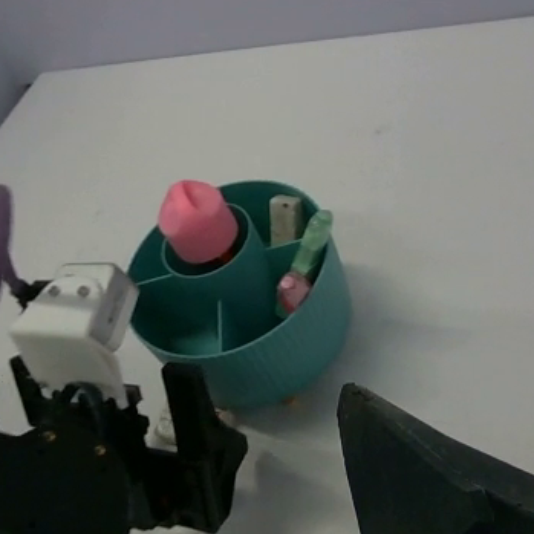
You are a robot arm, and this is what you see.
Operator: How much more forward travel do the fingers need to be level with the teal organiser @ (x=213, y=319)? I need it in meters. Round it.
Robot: 0.18 metres
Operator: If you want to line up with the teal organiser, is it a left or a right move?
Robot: Right
